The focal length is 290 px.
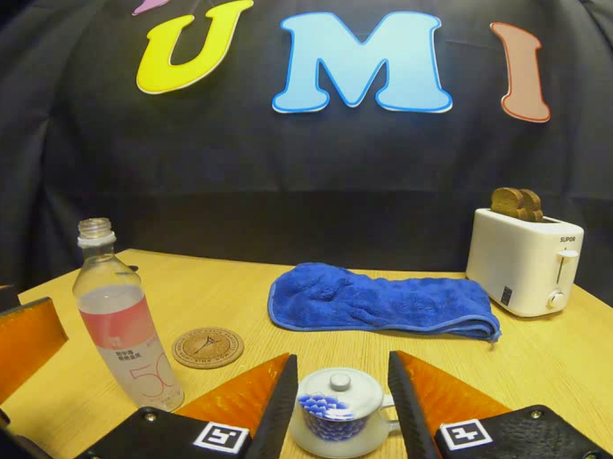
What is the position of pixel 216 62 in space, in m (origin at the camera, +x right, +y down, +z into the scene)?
(-0.231, -0.452, 0.557)

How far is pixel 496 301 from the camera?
0.398 meters

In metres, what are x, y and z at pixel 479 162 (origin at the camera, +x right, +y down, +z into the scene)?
(0.383, -0.176, 0.542)

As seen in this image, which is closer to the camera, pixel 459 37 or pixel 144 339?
pixel 144 339

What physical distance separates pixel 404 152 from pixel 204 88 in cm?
51.3

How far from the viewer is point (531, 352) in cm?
24.7

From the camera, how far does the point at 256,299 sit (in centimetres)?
48.0

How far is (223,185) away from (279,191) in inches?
5.41

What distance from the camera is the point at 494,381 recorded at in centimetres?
21.7

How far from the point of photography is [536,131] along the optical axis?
1.640ft

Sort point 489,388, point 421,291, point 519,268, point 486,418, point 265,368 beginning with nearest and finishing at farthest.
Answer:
1. point 486,418
2. point 265,368
3. point 489,388
4. point 519,268
5. point 421,291

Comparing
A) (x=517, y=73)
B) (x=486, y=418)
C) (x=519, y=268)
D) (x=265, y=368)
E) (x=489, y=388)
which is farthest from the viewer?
(x=517, y=73)

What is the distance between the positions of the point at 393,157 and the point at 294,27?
0.466 meters

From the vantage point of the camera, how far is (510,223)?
1.252 feet

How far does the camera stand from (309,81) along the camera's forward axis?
0.570 meters

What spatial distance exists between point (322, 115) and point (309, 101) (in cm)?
4.7

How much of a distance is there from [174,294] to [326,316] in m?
0.287

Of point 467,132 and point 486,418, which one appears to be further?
point 467,132

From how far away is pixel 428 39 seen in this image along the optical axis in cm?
50.2

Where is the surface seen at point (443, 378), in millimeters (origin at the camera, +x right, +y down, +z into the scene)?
(57, 74, 98)

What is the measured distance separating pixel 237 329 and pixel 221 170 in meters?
0.423

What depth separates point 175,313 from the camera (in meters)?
0.409

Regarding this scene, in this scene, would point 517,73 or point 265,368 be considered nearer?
point 265,368
